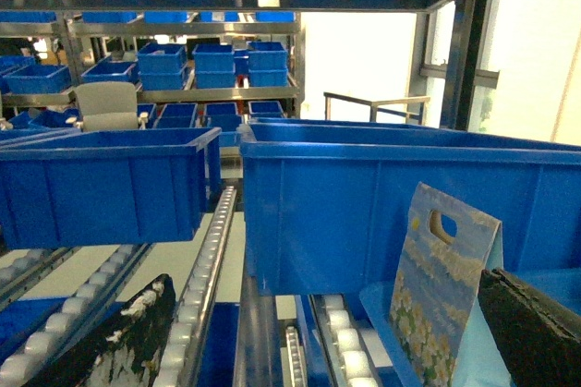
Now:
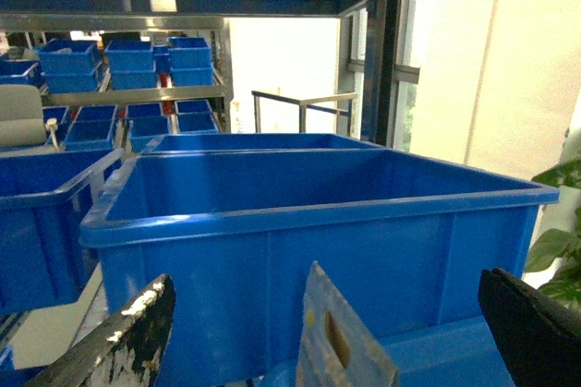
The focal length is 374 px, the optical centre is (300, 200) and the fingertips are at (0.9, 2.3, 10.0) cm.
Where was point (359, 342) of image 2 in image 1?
[466, 218]
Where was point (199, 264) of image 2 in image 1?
[322, 183]
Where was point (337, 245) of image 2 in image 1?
[434, 181]
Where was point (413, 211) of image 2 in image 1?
[503, 158]
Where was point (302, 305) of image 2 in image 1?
[405, 220]
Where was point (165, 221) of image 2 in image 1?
[303, 144]
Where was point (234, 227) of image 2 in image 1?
[353, 154]
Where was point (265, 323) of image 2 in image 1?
[367, 243]
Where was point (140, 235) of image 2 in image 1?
[284, 152]
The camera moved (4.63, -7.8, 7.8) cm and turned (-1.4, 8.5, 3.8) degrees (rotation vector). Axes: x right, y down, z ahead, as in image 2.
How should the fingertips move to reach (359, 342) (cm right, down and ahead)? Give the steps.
Same point in image 1: (466, 218)
Lens distortion: small
Without the rotation = (466, 218) rotated by (1.4, -8.5, -3.8) degrees = (404, 199)
Disparity in y = 199 - 342 = -143 px
Pixels from centre = 199 - 200 = -1 px
Depth = (focal length · move down - pixels from centre · move ahead) / disparity = (374 · (-7.8) - (-1) · 7.8) / (-143) = (-2917.2 - (-7.8)) / (-143) = -2909.4 / (-143) = 20.3 cm
Right of the camera = (x - centre x) · depth / focal length = (359 - 300) · 20.3 / 374 = 3.2 cm
Down from the camera = (y - centre y) · depth / focal length = (342 - 200) · 20.3 / 374 = 7.7 cm
From the fingertips = (right, down, depth) - fingertips = (3.2, 7.7, 20.3) - (0.9, 2.3, 10.0) = (2.3, 5.4, 10.3) cm
Would closing now pinch that exact spot? no
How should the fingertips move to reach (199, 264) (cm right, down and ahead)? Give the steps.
Same point in image 1: (322, 183)
Lens distortion: small
Without the rotation = (322, 183) rotated by (1.4, -8.5, -3.8) degrees = (265, 174)
Disparity in y = 174 - 264 = -90 px
Pixels from centre = 174 - 200 = -26 px
Depth = (focal length · move down - pixels from centre · move ahead) / disparity = (374 · (-7.8) - (-26) · 7.8) / (-90) = (-2917.2 - (-202.8)) / (-90) = -2714.4 / (-90) = 30.2 cm
Right of the camera = (x - centre x) · depth / focal length = (199 - 300) · 30.2 / 374 = -8.2 cm
Down from the camera = (y - centre y) · depth / focal length = (264 - 200) · 30.2 / 374 = 5.2 cm
From the fingertips = (right, down, depth) - fingertips = (-8.2, 5.2, 30.2) - (0.9, 2.3, 10.0) = (-9.1, 2.9, 20.2) cm
Would closing now pinch that exact spot? no
